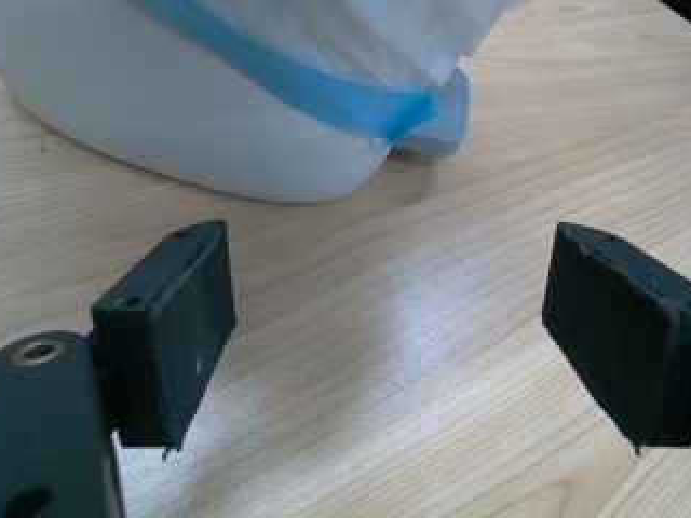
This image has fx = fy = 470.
**Estimate the distance that separates point (668, 428) and point (456, 374). Use centimeters. Answer in JSON.**
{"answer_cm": 10.6}

**From this vantage point, how far off is point (635, 430) in centimeters? Answer in JSON.**
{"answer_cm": 8.0}

**what depth is point (456, 374) at
Use centimeters. Answer in JSON.**
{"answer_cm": 17.9}

**Estimate the distance between the camera and point (558, 167). Use centimeters. Answer in JSON.**
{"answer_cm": 27.6}

**Compute the norm of the vector from point (558, 167) to point (635, 430). Use centimeters. Answer in JSON.**
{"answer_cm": 22.7}

**Can you measure point (309, 318) to point (275, 441) in centimeters? Answer in JSON.**
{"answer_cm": 4.7}

